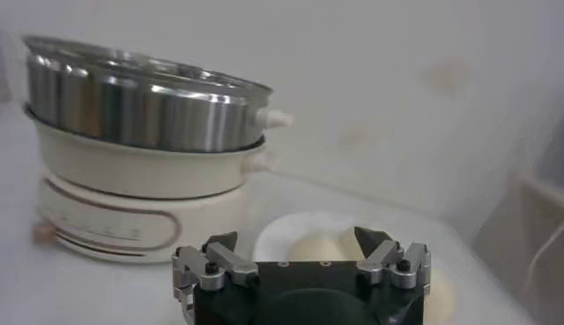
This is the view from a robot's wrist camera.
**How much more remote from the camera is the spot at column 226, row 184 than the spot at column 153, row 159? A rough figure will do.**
approx. 6cm

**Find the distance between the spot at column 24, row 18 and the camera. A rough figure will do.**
approx. 73cm

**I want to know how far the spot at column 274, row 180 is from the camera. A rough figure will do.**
approx. 72cm

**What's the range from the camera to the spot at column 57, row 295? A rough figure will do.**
approx. 27cm

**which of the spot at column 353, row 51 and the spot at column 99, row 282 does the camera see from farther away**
the spot at column 353, row 51

